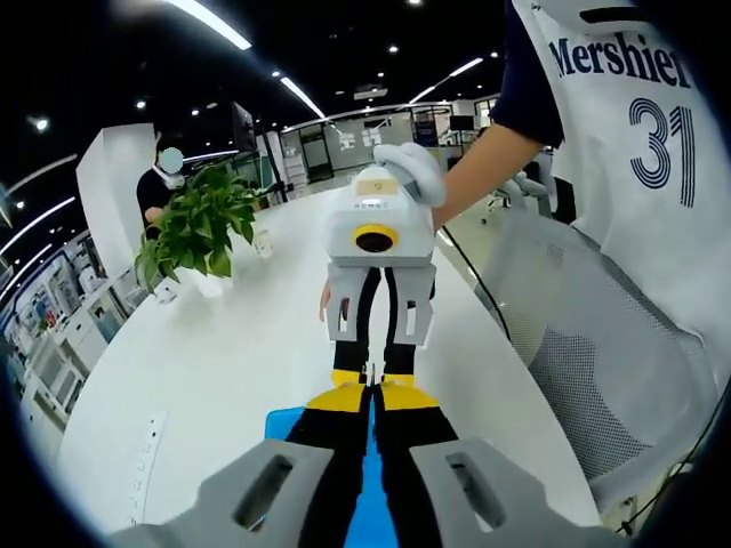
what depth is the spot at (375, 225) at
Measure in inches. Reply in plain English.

From the lens, the spot at (375, 225) is about 5.4 inches away.

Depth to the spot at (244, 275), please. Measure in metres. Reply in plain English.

Relative to the camera, the spot at (244, 275) sits at a depth of 0.673 metres.

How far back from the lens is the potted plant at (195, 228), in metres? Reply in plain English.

Looking through the camera, the potted plant at (195, 228) is about 0.431 metres away.

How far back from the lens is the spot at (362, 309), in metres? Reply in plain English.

In this image, the depth of the spot at (362, 309) is roughly 0.184 metres.

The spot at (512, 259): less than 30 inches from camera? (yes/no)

yes

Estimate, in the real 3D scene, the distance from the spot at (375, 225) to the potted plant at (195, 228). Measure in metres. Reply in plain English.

Taking depth into account, the spot at (375, 225) and the potted plant at (195, 228) are 0.494 metres apart.

